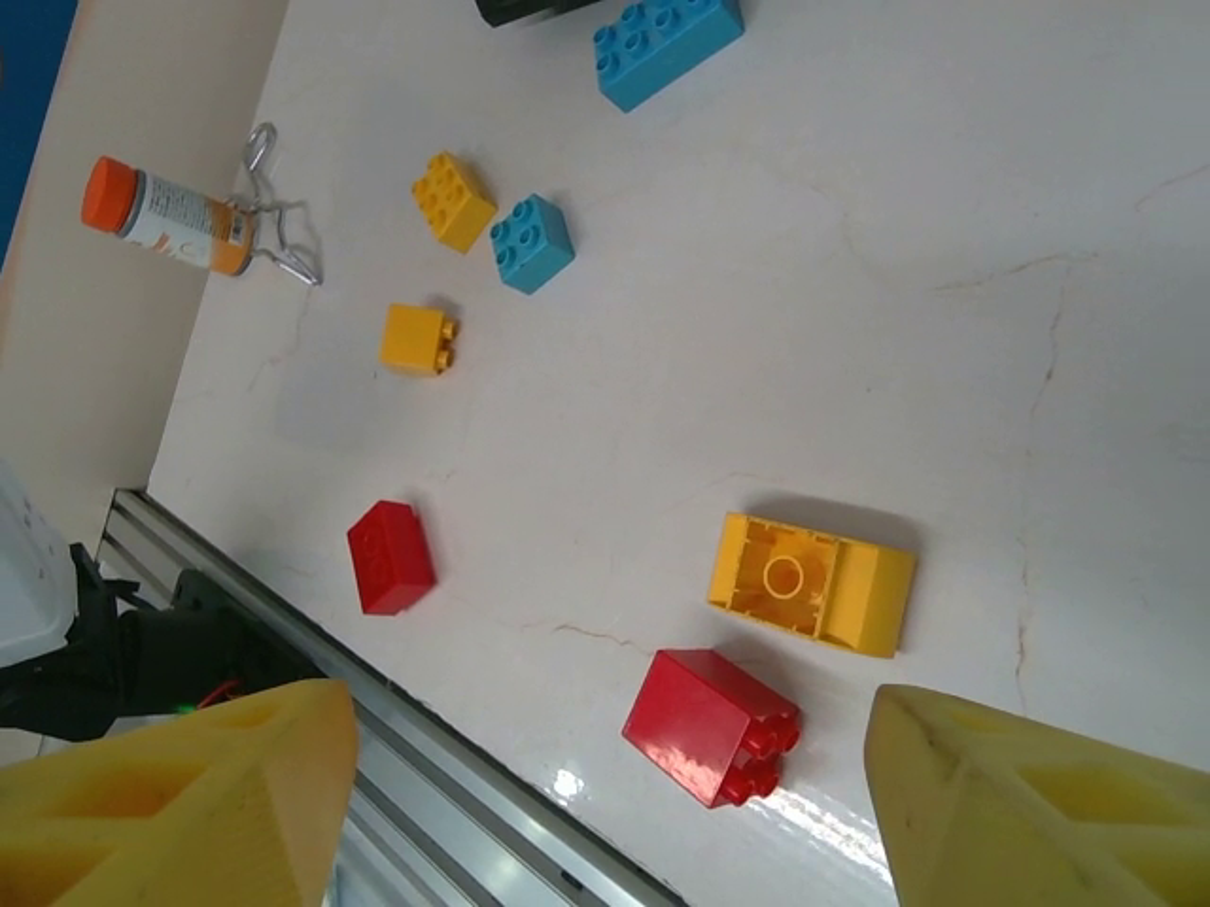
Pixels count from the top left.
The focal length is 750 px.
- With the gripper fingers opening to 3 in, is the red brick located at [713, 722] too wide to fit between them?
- nope
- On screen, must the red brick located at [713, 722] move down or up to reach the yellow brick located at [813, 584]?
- up
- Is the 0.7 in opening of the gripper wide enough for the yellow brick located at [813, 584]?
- nope
